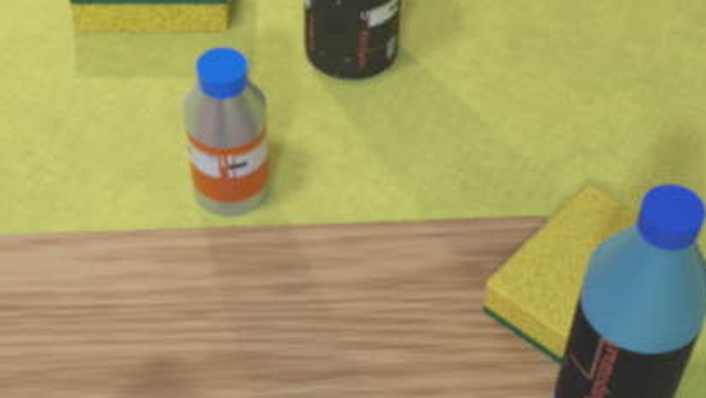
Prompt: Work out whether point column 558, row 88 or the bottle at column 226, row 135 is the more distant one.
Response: As for point column 558, row 88 and the bottle at column 226, row 135, the farther away is point column 558, row 88.

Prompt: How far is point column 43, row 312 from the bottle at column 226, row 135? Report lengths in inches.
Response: Point column 43, row 312 and the bottle at column 226, row 135 are 6.1 inches apart.

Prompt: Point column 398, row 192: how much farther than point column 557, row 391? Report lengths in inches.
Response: Behind point column 557, row 391, at a greater camera distance, sits point column 398, row 192, by 5.0 inches.

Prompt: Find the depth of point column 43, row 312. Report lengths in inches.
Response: Point column 43, row 312 sits 32.0 inches from the camera.

